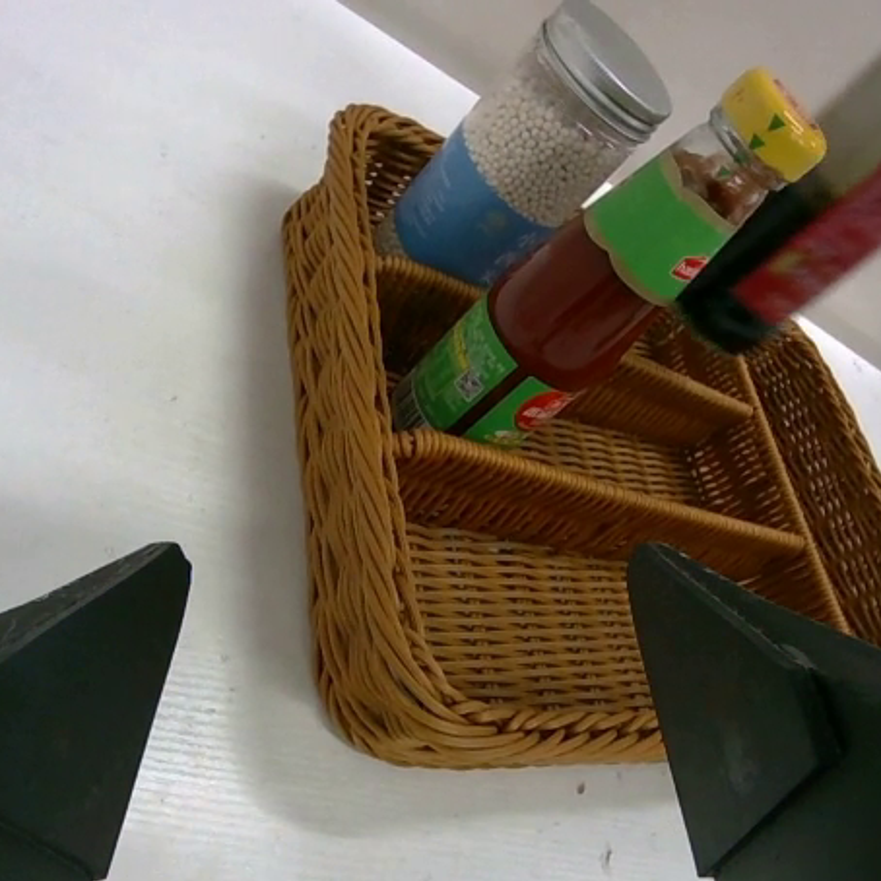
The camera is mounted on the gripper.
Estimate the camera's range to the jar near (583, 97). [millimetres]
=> It's 265 millimetres away.
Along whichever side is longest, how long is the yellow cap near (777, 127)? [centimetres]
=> Somewhere around 3.3 centimetres.
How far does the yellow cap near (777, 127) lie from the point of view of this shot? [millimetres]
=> Estimated at 206 millimetres.
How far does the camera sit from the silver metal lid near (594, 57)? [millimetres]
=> The depth is 261 millimetres.
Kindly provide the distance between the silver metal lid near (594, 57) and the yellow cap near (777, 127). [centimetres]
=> I get 8.4 centimetres.
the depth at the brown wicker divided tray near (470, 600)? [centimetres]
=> Close to 31.0 centimetres.
